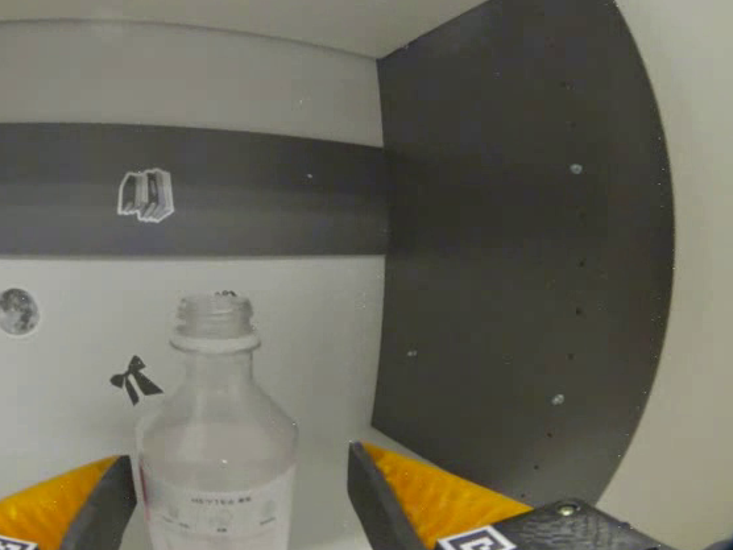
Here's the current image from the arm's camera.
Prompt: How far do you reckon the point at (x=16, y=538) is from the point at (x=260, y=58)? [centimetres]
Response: Best guess: 41 centimetres.

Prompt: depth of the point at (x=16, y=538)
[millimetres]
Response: About 60 millimetres.

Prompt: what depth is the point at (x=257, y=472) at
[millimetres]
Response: Depth: 128 millimetres.

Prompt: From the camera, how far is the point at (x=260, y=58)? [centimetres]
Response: The camera is 33 centimetres from the point at (x=260, y=58).

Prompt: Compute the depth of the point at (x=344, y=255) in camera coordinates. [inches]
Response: Roughly 16 inches.

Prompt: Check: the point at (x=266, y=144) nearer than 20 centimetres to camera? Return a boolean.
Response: false

